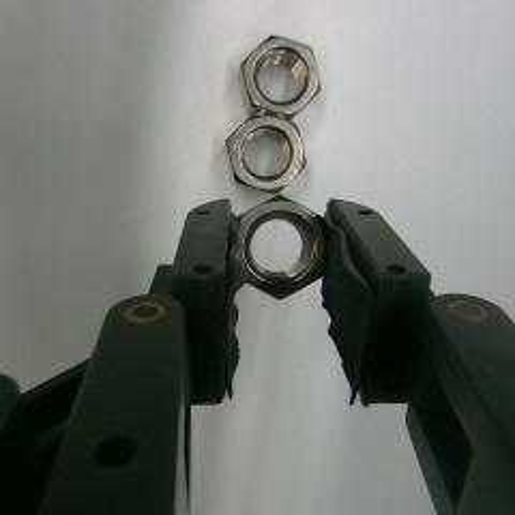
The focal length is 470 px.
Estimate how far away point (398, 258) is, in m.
0.084
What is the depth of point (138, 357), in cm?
6.6
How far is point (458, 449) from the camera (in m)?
0.071
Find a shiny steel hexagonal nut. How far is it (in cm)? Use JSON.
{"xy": [284, 52], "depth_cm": 13.2}
